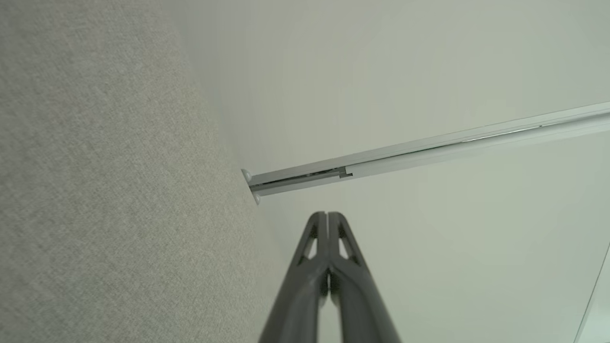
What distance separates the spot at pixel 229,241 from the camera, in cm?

It's roughly 31.8 centimetres from the lens.

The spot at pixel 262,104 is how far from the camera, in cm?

I'd estimate 70.6 centimetres.

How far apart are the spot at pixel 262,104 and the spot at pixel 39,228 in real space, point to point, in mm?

Roughly 590 millimetres.

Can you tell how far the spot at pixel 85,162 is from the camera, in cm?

It's roughly 18.1 centimetres from the lens.

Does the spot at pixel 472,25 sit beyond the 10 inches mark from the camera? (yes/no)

yes

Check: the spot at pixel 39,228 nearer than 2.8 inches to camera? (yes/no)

no

